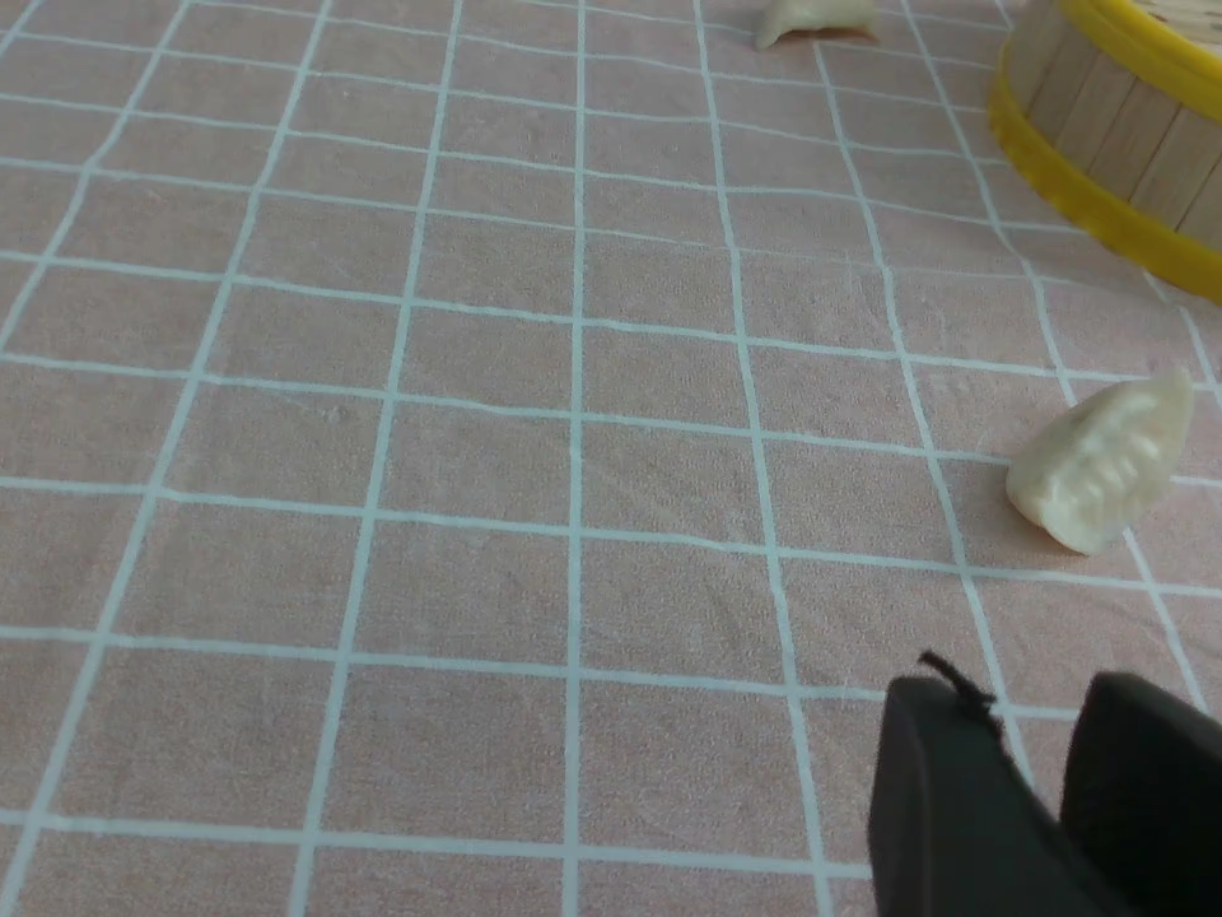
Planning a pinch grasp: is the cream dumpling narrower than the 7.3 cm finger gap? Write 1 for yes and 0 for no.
1

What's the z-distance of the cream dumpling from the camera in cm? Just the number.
30.4

